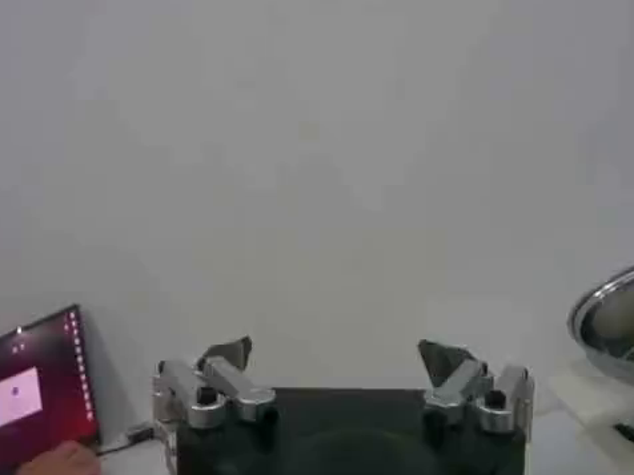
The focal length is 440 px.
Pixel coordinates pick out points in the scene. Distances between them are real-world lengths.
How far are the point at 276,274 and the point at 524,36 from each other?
0.493m

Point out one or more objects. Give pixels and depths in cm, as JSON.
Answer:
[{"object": "laptop", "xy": [15, 391], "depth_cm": 79.9}]

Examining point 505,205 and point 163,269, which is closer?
point 505,205

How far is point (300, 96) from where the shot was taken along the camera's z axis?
2.172ft

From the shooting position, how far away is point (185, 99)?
702 millimetres

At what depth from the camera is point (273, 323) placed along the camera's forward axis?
28.24 inches

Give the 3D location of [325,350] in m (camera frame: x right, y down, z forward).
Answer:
(0.014, 0.182, 0.705)

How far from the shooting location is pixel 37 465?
1.715ft

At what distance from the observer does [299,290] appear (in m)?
0.700

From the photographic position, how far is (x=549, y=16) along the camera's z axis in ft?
1.922

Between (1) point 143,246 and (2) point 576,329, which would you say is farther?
(1) point 143,246

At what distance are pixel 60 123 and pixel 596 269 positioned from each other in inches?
34.84

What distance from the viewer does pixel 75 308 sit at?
79.1 centimetres

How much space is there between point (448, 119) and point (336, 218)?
0.216 m

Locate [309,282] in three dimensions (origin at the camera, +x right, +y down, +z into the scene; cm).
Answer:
(-1.2, 7.1, 69.5)

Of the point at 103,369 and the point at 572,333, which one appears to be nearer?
the point at 572,333

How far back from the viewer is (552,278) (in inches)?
24.52

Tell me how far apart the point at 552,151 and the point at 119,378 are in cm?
80.5
